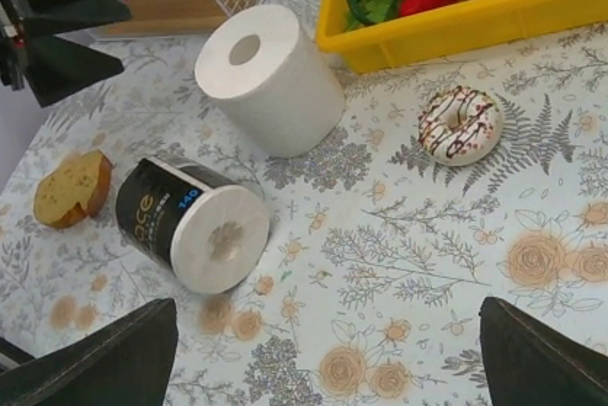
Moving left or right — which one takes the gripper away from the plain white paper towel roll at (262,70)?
right
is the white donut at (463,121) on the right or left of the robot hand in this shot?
right
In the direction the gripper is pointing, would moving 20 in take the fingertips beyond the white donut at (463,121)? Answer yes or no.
yes
